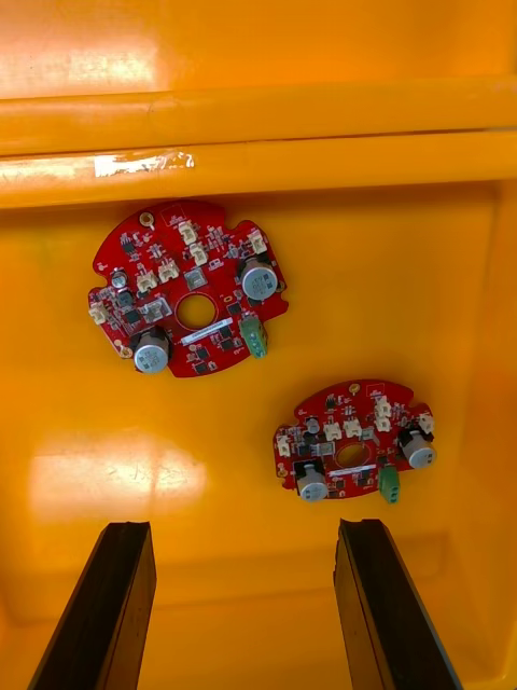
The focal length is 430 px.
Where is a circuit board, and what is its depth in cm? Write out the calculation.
Location: (145, 270)
Opposite edges: (93, 321), (275, 256)
Apparent span = √((275 - 93)² + (321 - 256)²) = 193 px
Actual span ≈ 9.1 cm
Distance = focal length × actual span / apparent span = 430 × 9.1 / 193 = 20.3 cm
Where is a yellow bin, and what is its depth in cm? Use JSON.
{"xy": [385, 176], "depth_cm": 13.9}
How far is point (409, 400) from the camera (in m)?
0.232
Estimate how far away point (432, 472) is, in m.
0.266
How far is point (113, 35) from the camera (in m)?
0.174
